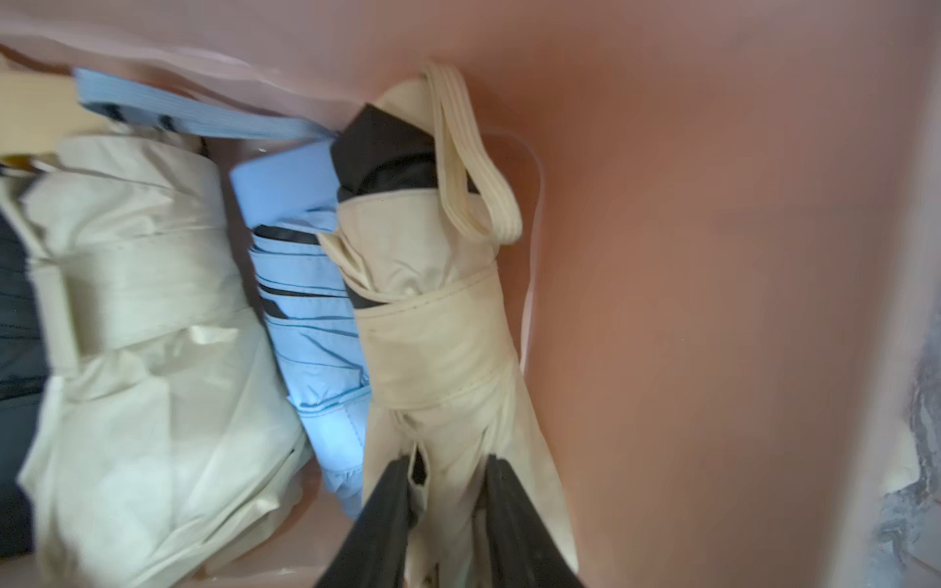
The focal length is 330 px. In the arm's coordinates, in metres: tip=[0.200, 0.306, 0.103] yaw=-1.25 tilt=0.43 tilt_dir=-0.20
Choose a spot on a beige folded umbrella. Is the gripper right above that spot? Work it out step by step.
Beige folded umbrella: at (433, 330)
Spot straight below the gripper: (453, 477)
Error right in the image ≈ -0.006 m
Error up in the image ≈ 0.041 m
Image right, in the arm's axes = (cos(yaw), sin(yaw)) = (cos(-1.25), sin(-1.25)) = (0.315, -0.949)
Image up, in the arm's axes = (-sin(yaw), cos(yaw)) = (0.949, 0.315)
Move = error right × image right + error up × image up = -0.006 × (0.315, -0.949) + 0.041 × (0.949, 0.315) = (0.037, 0.019) m
New position = tip + move = (0.200, 0.306) + (0.037, 0.019) = (0.237, 0.325) m
Distance to move = √(0.037² + 0.019²) = 0.042 m
Lined up (within 0.02 m)? 0.042 ≥ 0.02, so no
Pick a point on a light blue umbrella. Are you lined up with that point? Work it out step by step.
Light blue umbrella: at (314, 330)
Spot straight below the gripper: (453, 477)
Error right in the image ≈ -0.045 m
Error up in the image ≈ 0.032 m
Image right, in the arm's axes = (cos(yaw), sin(yaw)) = (cos(-1.25), sin(-1.25)) = (0.315, -0.949)
Image up, in the arm's axes = (-sin(yaw), cos(yaw)) = (0.949, 0.315)
Move = error right × image right + error up × image up = -0.045 × (0.315, -0.949) + 0.032 × (0.949, 0.315) = (0.016, 0.053) m
New position = tip + move = (0.200, 0.306) + (0.016, 0.053) = (0.216, 0.359) m
Distance to move = √(0.016² + 0.053²) = 0.055 m
Lined up (within 0.02 m)? 0.055 ≥ 0.02, so no
